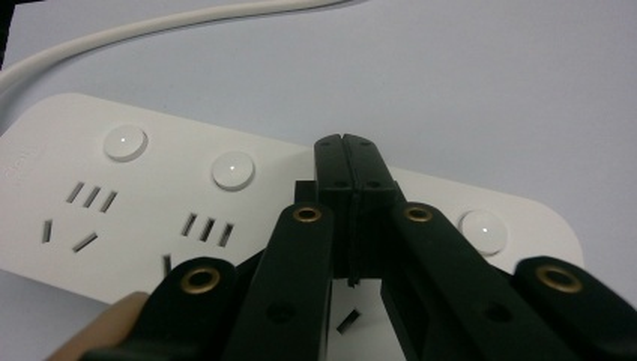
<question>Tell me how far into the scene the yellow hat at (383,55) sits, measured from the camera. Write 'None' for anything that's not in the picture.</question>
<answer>None</answer>
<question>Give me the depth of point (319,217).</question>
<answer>7.3 cm</answer>
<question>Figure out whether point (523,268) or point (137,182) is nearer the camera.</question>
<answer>point (523,268)</answer>
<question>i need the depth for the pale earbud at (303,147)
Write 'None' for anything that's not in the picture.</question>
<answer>None</answer>
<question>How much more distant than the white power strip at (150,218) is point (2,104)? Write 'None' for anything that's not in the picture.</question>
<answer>6.1 cm</answer>
